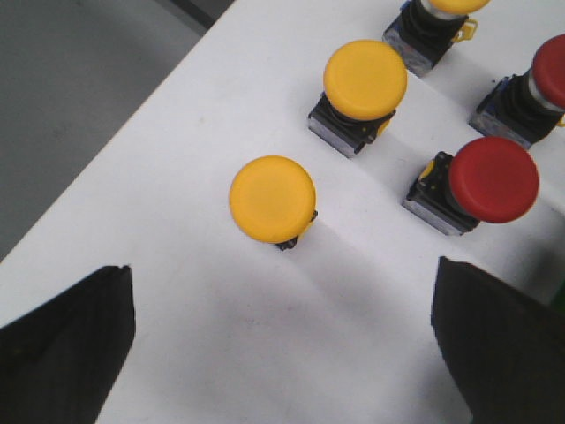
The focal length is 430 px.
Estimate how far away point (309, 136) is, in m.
0.268
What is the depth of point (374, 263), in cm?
25.5
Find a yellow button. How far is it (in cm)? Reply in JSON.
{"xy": [271, 192], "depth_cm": 18.6}
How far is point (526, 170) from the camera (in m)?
0.189
